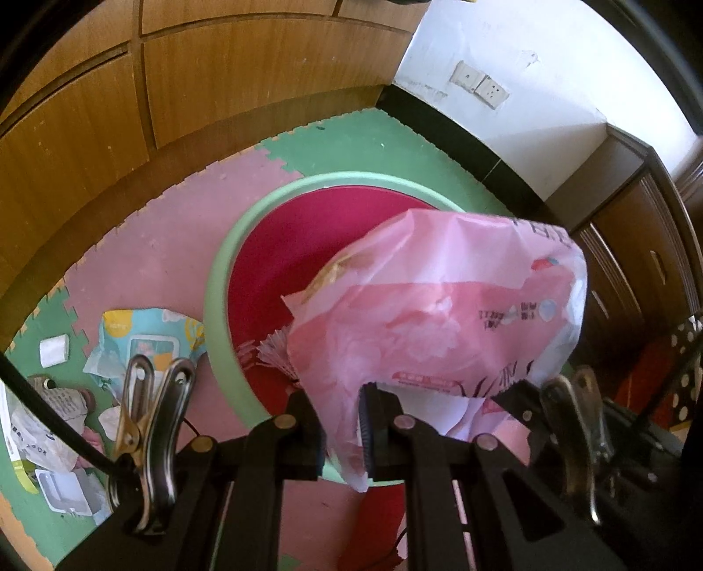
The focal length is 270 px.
Q: What distance is the point at <418, 103> from the camera at in centimetres?
A: Roughly 71.6 cm
Q: Camera distance of the round bin near <219, 281> in centimetres?
A: Roughly 14.3 cm
Q: What's the camera depth reading for the light blue wrapper near <149, 338> in centimetres?
A: Roughly 32.5 cm
Q: Which is the far one, the point at <170, 436> or the pink plastic bag near <439, 316>?
A: The pink plastic bag near <439, 316>
Q: Say the depth of the point at <385, 405>. In centimetres, please.
A: Roughly 8.7 cm
Q: distance from camera to the point at <443, 338> in centimetres?
A: Roughly 8.6 cm
